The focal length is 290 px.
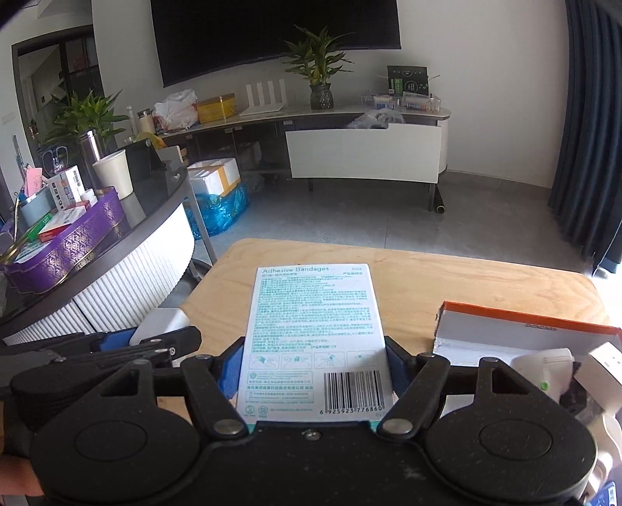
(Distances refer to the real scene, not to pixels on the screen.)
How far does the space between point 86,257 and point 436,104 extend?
126.8 cm

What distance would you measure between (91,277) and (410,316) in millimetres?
465

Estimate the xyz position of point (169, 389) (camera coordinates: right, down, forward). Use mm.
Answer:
(-48, 38, 83)

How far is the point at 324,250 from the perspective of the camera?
0.410 meters

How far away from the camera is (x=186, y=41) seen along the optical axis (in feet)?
3.802

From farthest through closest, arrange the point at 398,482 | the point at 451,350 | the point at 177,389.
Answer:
1. the point at 451,350
2. the point at 177,389
3. the point at 398,482

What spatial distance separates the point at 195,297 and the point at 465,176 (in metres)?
1.518

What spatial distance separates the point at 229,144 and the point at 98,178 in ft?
2.965

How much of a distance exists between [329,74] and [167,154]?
87.9 centimetres

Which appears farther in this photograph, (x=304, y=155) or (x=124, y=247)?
(x=304, y=155)

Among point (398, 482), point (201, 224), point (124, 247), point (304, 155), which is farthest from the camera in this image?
point (304, 155)

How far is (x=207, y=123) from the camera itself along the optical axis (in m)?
1.327

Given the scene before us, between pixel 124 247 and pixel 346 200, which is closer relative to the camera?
pixel 124 247

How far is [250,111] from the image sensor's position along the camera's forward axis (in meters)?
1.332

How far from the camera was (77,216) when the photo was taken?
1.257 ft

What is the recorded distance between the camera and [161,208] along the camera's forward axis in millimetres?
487

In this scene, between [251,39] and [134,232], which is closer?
[134,232]

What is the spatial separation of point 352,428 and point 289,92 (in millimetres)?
1582

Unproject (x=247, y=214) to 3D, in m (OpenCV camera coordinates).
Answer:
(-0.320, -0.289, 1.368)

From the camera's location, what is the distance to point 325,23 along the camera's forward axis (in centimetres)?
99.6

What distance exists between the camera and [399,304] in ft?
1.041

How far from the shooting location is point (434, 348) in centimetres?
25.9

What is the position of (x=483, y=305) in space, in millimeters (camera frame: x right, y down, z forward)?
(198, 37, 296)
